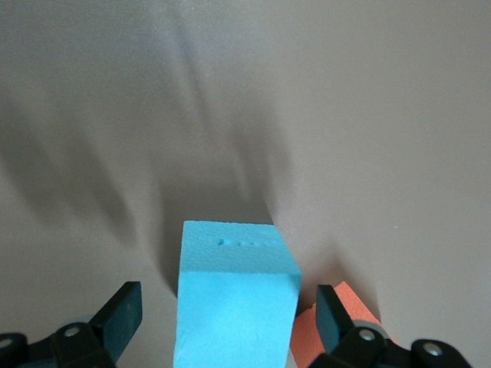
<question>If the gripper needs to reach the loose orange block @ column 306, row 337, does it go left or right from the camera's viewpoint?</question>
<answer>right</answer>
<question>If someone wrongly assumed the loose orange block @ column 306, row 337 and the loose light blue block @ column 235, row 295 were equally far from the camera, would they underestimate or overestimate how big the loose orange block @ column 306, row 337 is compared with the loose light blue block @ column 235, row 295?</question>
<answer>underestimate</answer>
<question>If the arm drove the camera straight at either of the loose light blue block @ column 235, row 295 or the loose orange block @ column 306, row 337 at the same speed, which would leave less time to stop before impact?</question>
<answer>the loose light blue block</answer>
